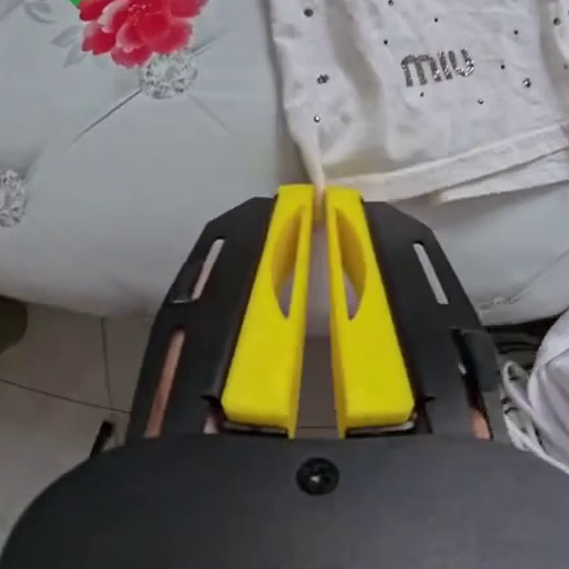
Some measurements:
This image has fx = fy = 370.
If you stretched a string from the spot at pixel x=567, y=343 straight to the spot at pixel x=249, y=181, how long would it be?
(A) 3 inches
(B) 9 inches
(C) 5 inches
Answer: B
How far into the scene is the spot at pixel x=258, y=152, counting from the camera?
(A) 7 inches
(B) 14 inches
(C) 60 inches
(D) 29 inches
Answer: A
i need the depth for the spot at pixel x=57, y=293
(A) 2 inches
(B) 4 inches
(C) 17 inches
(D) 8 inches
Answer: D
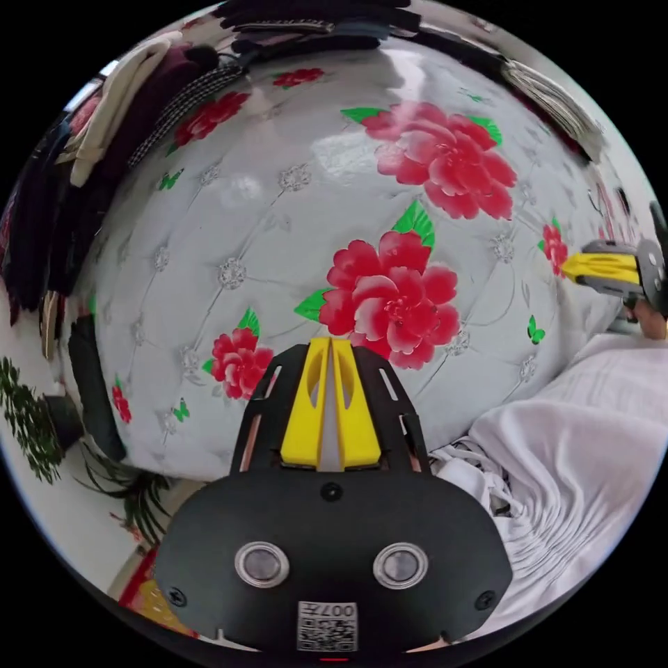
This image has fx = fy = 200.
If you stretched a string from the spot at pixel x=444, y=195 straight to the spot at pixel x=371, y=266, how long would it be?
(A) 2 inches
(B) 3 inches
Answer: B
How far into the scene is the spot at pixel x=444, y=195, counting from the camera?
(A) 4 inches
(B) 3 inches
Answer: A
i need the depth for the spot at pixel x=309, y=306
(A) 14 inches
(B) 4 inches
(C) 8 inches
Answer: B
